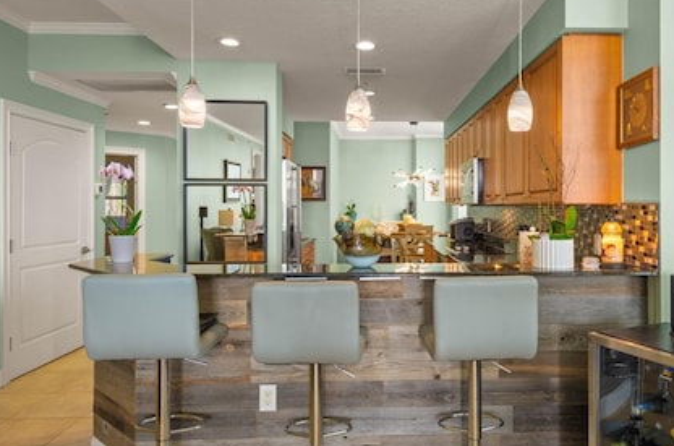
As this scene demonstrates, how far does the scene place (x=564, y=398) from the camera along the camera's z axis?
231 cm

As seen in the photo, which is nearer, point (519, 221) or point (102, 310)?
point (102, 310)

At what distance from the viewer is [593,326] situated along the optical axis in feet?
7.44

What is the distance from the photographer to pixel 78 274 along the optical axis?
16.1 feet

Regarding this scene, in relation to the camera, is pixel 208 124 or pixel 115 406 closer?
pixel 115 406

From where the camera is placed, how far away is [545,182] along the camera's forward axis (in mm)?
2757

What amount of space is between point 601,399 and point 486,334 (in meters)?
0.61

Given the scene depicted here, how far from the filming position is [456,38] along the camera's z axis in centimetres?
330

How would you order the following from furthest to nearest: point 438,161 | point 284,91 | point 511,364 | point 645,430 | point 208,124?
point 438,161 > point 284,91 > point 208,124 > point 511,364 > point 645,430

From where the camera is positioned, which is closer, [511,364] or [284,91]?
[511,364]

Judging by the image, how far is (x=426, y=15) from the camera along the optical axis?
2.92 meters

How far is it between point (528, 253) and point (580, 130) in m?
0.74

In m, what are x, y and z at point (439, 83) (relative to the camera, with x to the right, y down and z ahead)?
(1.02, -1.37, 4.61)

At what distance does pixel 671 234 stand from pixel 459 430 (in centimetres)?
139

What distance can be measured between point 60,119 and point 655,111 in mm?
4737

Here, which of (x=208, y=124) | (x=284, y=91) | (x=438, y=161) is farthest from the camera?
(x=438, y=161)

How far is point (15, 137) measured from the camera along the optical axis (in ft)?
13.8

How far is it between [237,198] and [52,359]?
7.39 ft

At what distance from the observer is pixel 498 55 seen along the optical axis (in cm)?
366

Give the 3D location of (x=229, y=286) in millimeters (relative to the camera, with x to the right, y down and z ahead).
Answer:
(-519, 312, 2492)

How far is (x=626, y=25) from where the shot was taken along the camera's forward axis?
2.36m

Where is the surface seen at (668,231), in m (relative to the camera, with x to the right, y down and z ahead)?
(1.57, 0.04, 2.09)

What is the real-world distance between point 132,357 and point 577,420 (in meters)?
2.08
